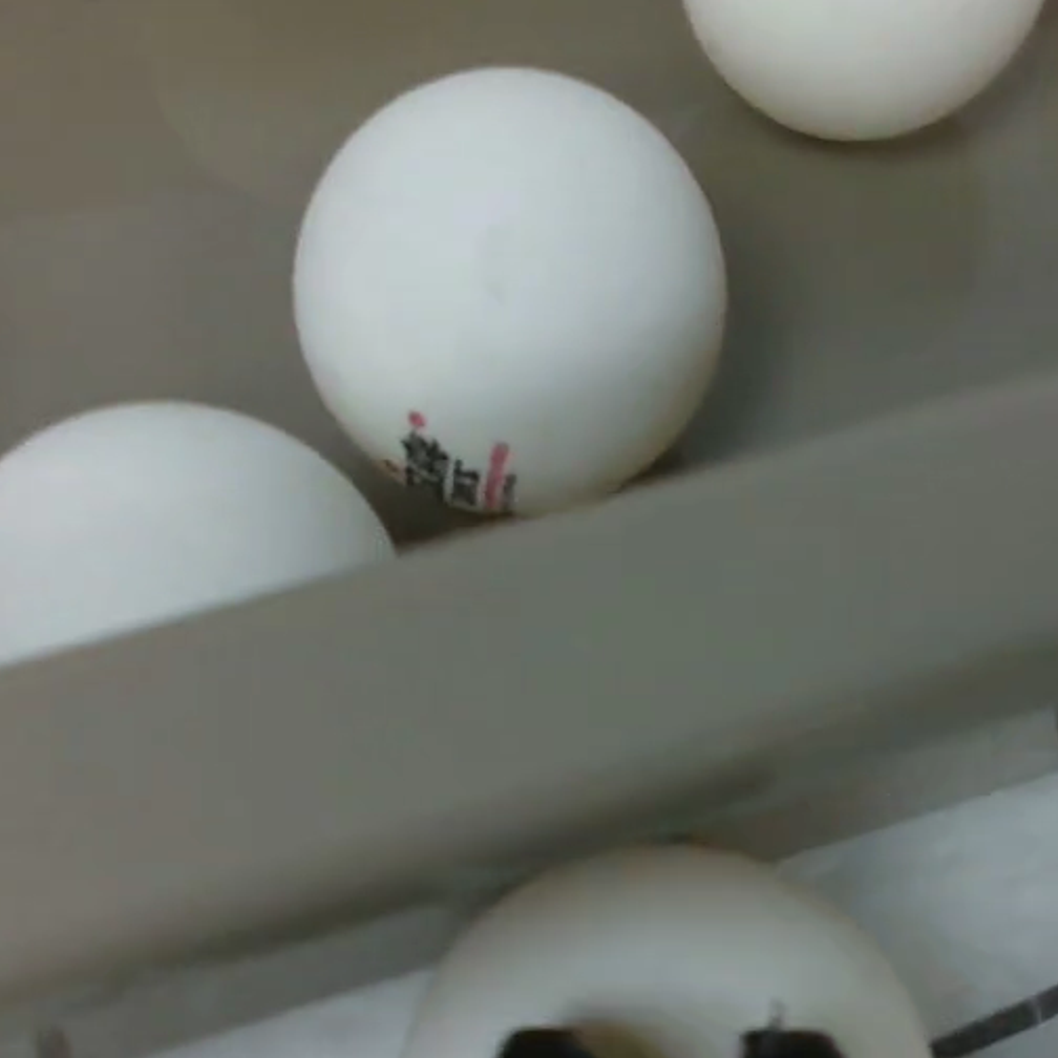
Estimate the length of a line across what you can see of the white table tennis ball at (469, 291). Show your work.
True size ≈ 3.9 cm
Edges: (294, 291), (725, 291)
Size in pixels = 725 - 294 = 431 px
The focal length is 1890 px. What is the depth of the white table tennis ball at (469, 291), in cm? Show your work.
Distance = focal length · true size / size in pixels = 1890 · 3.9 / 431 = 17.1 cm
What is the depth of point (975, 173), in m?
0.21
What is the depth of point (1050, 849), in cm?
17.3
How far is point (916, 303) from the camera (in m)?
0.20
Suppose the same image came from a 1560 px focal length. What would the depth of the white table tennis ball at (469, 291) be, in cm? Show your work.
Distance = focal length · true size / size in pixels = 1560 · 3.9 / 431 = 14.1 cm
